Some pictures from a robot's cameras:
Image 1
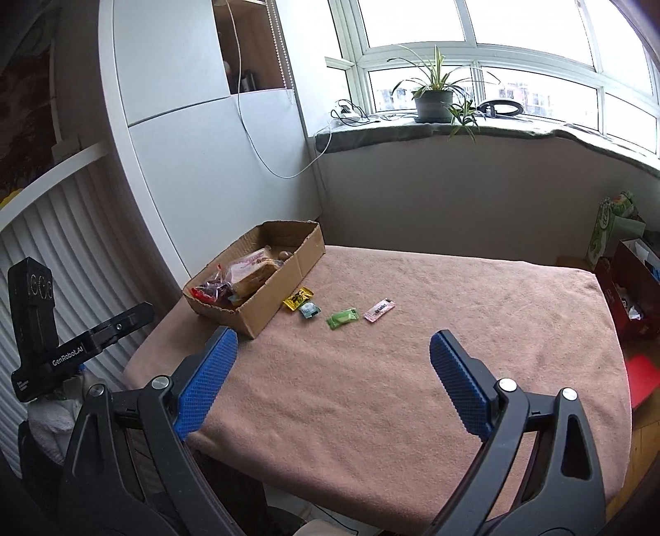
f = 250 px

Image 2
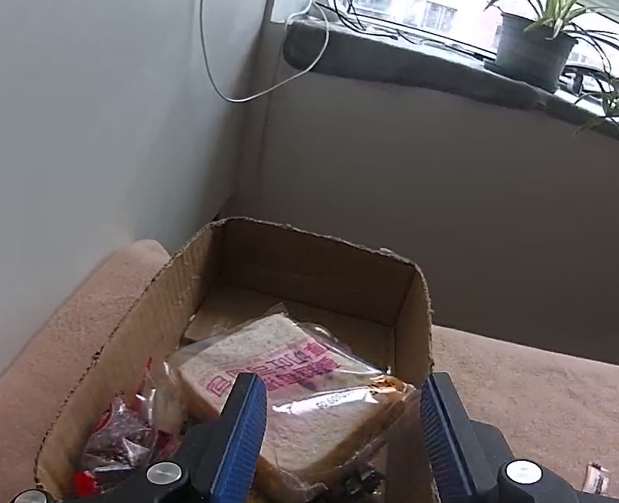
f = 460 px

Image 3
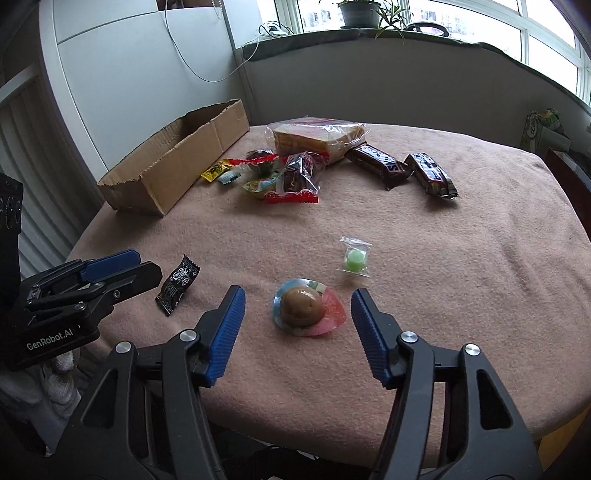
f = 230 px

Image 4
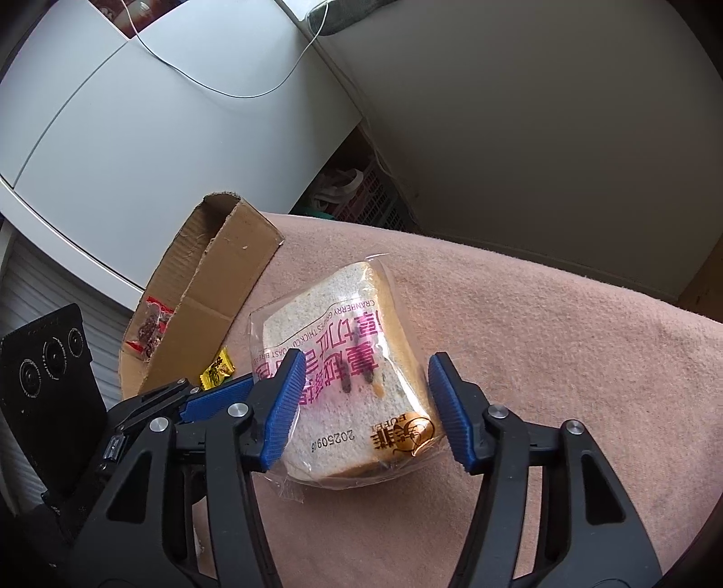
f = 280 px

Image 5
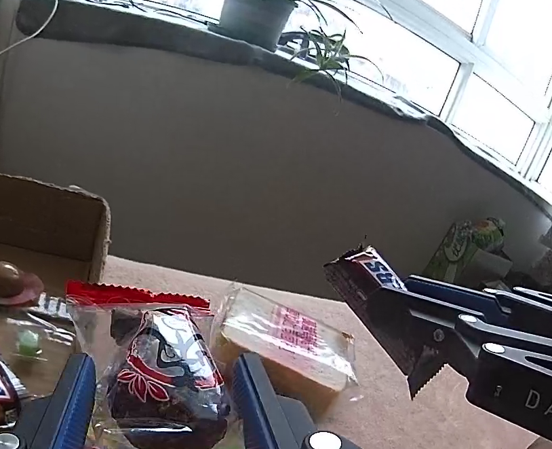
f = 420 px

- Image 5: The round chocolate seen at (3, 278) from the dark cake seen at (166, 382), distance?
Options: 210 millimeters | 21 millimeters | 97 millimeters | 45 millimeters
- 210 millimeters
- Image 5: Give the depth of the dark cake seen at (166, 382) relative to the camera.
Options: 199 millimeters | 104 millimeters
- 104 millimeters
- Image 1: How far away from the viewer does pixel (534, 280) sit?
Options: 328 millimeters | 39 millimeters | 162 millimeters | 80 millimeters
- 328 millimeters
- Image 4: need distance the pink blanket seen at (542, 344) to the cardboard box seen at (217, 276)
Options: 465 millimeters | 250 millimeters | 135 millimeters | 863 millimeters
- 250 millimeters
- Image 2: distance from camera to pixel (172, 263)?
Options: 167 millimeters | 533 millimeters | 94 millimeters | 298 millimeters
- 298 millimeters
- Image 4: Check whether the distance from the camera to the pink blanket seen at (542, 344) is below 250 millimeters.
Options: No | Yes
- Yes
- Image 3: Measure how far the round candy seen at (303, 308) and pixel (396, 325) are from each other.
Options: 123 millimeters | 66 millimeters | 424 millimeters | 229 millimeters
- 66 millimeters
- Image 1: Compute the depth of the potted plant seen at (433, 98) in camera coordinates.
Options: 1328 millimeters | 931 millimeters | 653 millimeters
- 653 millimeters
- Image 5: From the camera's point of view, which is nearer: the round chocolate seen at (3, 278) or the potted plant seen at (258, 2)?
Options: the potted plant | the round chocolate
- the round chocolate
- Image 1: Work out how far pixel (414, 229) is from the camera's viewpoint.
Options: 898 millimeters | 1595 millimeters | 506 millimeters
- 898 millimeters
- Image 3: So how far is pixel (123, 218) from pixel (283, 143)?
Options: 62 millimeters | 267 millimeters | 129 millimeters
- 267 millimeters
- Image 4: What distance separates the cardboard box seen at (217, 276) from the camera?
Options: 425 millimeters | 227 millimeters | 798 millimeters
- 227 millimeters
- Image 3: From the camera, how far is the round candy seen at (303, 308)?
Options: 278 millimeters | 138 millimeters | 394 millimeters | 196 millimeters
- 138 millimeters
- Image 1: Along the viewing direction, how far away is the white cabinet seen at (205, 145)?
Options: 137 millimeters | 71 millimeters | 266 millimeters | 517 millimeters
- 517 millimeters
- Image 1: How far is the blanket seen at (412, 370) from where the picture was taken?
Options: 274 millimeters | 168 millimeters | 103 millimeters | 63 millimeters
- 274 millimeters
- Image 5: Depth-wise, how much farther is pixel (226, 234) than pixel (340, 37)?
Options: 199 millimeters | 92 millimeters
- 199 millimeters
